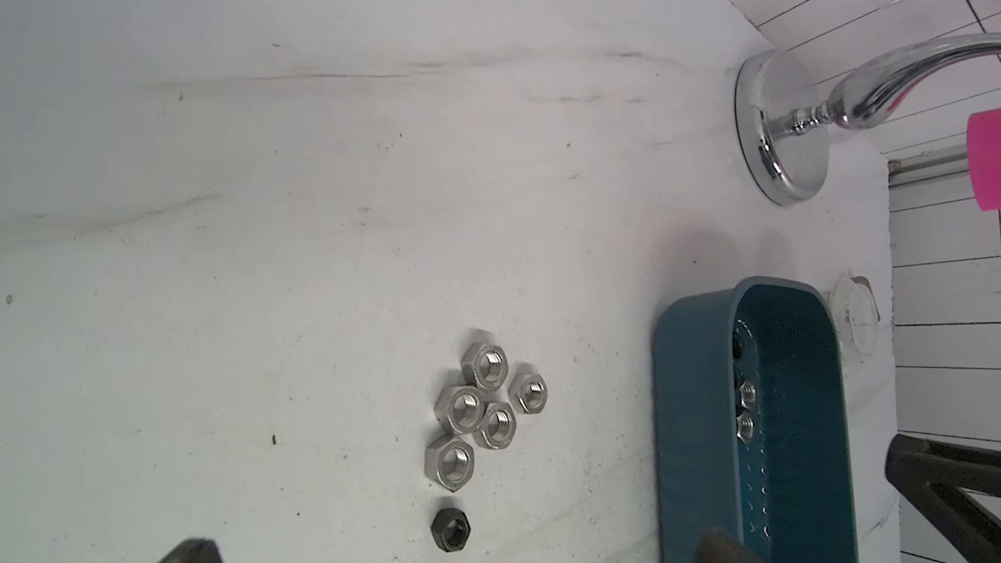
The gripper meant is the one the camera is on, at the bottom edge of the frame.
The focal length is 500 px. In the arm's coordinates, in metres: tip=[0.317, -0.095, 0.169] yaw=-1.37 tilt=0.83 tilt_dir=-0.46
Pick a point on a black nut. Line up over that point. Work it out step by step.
Black nut: at (450, 522)
Going straight down, the gripper lands at: (239, 440)
Error right in the picture ≈ 0.107 m
Error up in the picture ≈ -0.047 m
Picture right, in the arm's axes = (cos(yaw), sin(yaw)) = (cos(-1.37), sin(-1.37)) = (0.199, -0.980)
Picture up, in the arm's axes = (-sin(yaw), cos(yaw)) = (0.980, 0.199)
Move = error right × picture right + error up × picture up = 0.107 × (0.199, -0.980) + (-0.047) × (0.980, 0.199) = (-0.025, -0.114) m
Target = tip + move = (0.317, -0.095) + (-0.025, -0.114) = (0.292, -0.209) m
Length of the move = √((-0.025)² + (-0.114)²) = 0.117 m
Already lined up (within 0.02 m)? 0.117 ≥ 0.02, so no
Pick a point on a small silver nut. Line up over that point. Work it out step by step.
Small silver nut: at (450, 451)
Going straight down, the gripper lands at: (239, 440)
Error right in the picture ≈ 0.110 m
Error up in the picture ≈ -0.014 m
Picture right, in the arm's axes = (cos(yaw), sin(yaw)) = (cos(-1.37), sin(-1.37)) = (0.199, -0.980)
Picture up, in the arm's axes = (-sin(yaw), cos(yaw)) = (0.980, 0.199)
Move = error right × picture right + error up × picture up = 0.110 × (0.199, -0.980) + (-0.014) × (0.980, 0.199) = (0.008, -0.111) m
Target = tip + move = (0.317, -0.095) + (0.008, -0.111) = (0.325, -0.206) m
Length of the move = √(0.008² + (-0.111)²) = 0.111 m
Already lined up (within 0.02 m)? 0.111 ≥ 0.02, so no
